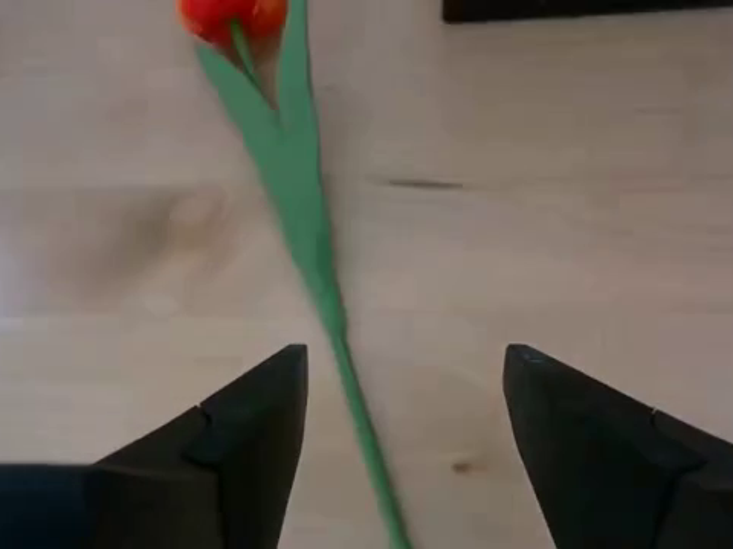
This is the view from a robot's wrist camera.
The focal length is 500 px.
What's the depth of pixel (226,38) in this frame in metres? 0.170 m.
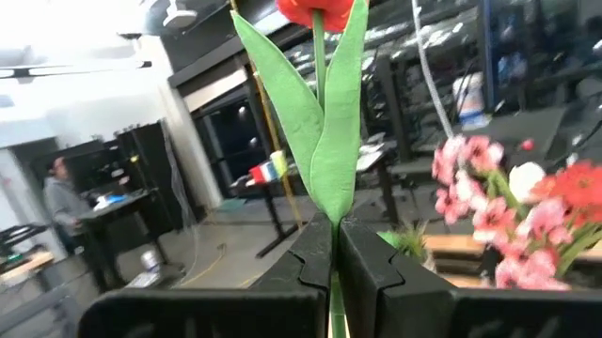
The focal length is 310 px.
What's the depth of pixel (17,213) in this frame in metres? 3.039 m.
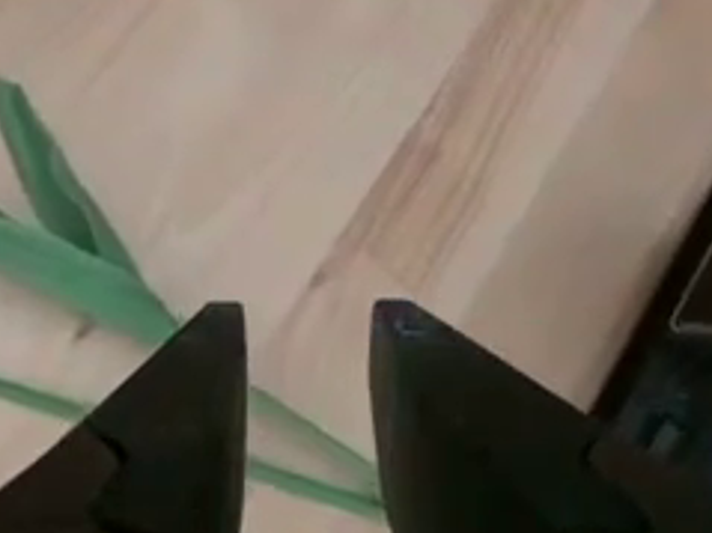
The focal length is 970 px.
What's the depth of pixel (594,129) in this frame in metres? 0.362 m.
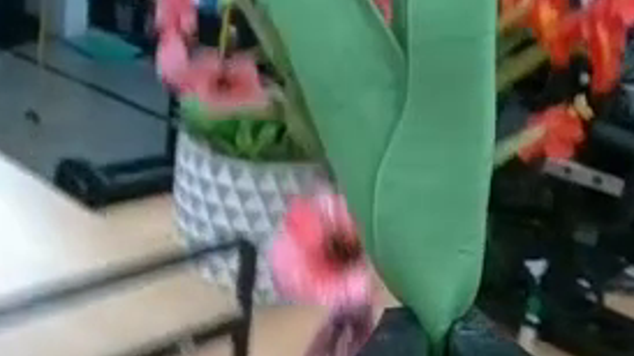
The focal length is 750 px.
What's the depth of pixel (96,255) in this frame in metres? 0.375 m.
